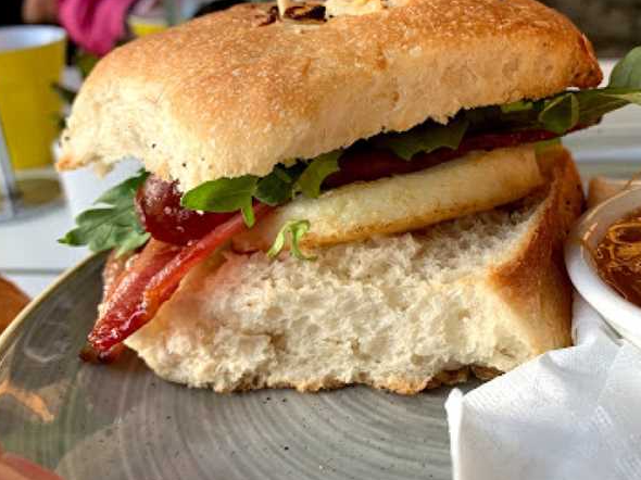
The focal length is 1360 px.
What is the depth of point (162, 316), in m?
0.295
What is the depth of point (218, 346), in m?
0.294
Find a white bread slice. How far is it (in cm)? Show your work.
Position in the image: (378, 305)
Opposite edges: (140, 354), (561, 266)
Size in the image = sqrt((561 - 140)^2 + (354 - 266)^2) = 430 px
Actual size ≈ 9.2 cm
Depth = focal length * actual size / size in the image = 1360 * 9.2 / 430 = 29.1 cm
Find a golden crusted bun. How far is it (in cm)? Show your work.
Position in the image: (318, 75)
Opposite edges: (71, 123), (575, 27)
Size in the image = sqrt((575 - 71)^2 + (123 - 27)^2) = 513 px
Actual size ≈ 10.9 cm
Depth = focal length * actual size / size in the image = 1360 * 10.9 / 513 = 28.9 cm
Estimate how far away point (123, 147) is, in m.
0.308
